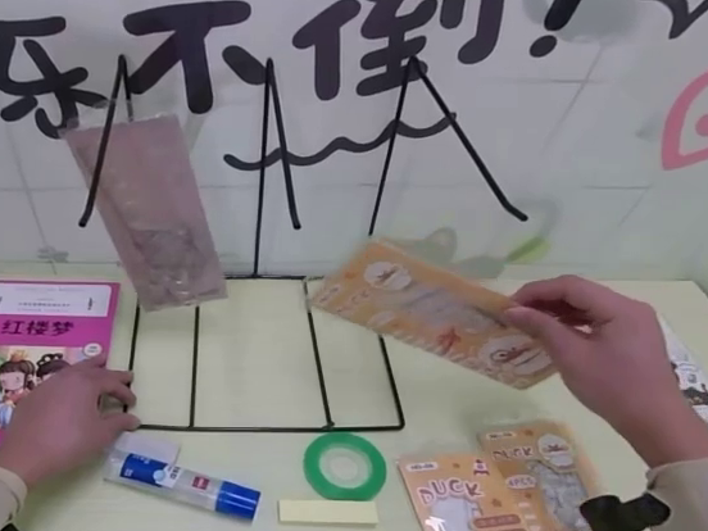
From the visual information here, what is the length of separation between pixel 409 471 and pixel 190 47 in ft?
1.379

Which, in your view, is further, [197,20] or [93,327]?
[93,327]

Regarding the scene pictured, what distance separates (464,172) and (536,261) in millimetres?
167

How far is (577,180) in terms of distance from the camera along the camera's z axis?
0.637 m

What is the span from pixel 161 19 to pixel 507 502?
0.490 m

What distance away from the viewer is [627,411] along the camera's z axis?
406mm

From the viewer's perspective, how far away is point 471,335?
0.479m

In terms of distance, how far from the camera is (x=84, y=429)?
1.346 feet

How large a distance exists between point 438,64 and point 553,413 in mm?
355

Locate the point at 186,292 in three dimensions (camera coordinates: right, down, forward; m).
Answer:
(-0.155, 0.028, 0.541)

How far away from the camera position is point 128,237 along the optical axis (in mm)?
471

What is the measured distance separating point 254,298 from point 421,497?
26.7cm

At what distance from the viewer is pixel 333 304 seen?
0.444 m

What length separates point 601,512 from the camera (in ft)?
1.401

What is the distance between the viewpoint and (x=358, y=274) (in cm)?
42.4

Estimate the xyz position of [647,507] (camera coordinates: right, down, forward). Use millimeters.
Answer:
(170, 161, 397)

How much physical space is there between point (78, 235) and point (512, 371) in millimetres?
436

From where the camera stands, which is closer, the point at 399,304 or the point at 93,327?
the point at 399,304

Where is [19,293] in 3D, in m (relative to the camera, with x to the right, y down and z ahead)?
(-0.348, 0.031, 0.568)

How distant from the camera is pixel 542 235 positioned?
0.691m
